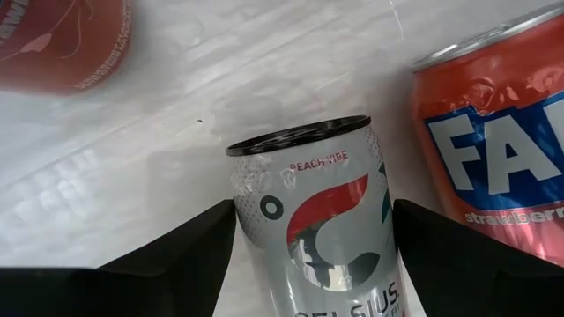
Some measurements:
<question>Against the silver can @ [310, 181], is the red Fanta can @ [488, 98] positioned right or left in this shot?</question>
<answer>Right</answer>
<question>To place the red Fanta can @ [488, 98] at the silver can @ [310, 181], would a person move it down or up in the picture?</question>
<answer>Down</answer>
